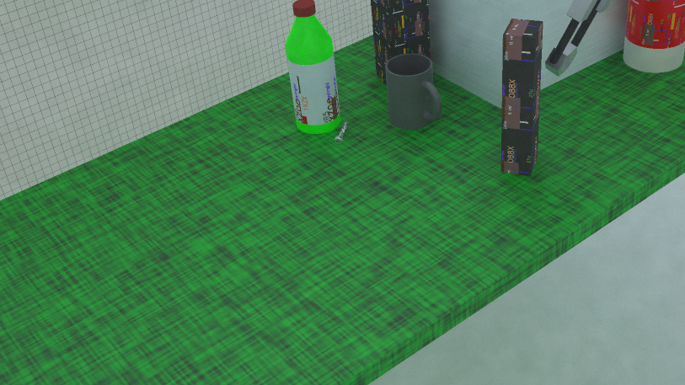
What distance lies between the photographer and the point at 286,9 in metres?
1.77

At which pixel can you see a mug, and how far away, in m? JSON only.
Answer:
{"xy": [411, 92], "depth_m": 1.266}

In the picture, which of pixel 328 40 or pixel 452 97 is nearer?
pixel 328 40

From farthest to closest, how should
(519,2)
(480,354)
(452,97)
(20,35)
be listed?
1. (480,354)
2. (20,35)
3. (452,97)
4. (519,2)

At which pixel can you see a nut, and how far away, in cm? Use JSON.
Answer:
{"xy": [562, 61], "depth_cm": 113.9}

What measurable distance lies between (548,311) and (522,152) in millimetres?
773

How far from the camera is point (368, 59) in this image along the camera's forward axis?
58.38 inches

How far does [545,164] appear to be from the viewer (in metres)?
1.21

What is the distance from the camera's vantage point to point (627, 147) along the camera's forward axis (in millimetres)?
1218

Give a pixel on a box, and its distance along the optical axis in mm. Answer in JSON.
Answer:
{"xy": [521, 95], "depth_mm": 1121}

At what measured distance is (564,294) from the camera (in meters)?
1.89

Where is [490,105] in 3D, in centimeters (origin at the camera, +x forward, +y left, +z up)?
(133.5, -21.6, 12.7)

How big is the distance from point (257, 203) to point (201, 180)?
0.10 metres

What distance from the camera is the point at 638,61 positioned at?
137.0 cm

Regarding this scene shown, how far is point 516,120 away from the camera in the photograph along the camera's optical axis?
1144mm

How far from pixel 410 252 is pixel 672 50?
0.56m

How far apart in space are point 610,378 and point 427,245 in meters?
0.78

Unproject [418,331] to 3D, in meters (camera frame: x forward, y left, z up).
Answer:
(0.982, -0.081, -0.149)

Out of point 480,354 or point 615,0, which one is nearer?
point 615,0

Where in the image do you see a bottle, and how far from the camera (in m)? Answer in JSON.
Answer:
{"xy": [312, 72], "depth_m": 1.257}

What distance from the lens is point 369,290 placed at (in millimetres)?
1041
